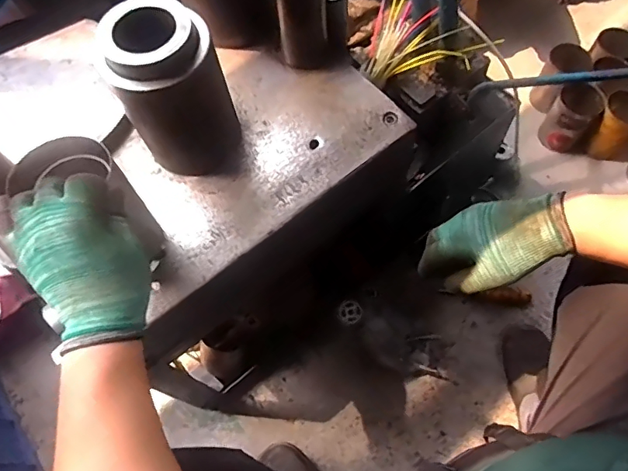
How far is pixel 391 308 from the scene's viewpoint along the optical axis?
942 millimetres

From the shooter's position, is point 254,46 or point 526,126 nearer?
point 254,46

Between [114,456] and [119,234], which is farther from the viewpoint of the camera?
[119,234]

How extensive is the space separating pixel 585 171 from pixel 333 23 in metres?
0.73

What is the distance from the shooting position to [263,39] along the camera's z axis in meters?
0.67

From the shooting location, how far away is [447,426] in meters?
0.86

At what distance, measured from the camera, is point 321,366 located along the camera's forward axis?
3.016ft

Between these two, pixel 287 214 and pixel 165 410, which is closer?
pixel 287 214

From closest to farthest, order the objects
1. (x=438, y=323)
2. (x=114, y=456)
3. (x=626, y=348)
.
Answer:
(x=114, y=456) → (x=626, y=348) → (x=438, y=323)

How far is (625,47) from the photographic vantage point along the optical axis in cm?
107.6

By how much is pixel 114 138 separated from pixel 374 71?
0.37 meters

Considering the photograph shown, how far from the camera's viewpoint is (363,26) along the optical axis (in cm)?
81.8

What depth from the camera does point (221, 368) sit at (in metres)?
0.88

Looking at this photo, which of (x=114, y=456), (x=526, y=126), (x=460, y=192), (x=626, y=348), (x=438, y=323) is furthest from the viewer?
(x=526, y=126)

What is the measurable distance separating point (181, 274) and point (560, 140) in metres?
0.90

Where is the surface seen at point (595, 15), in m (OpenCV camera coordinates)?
(0.732, -0.570, 1.243)

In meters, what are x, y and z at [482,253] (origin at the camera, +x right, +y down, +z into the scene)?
(0.165, 0.018, 0.470)

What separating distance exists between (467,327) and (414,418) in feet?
0.67

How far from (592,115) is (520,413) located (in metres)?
0.63

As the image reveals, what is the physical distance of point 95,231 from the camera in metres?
0.39

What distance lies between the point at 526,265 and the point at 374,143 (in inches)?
9.45

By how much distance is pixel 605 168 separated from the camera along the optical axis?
1.07m

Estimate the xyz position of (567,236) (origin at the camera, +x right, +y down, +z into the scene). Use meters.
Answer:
(0.232, 0.001, 0.437)
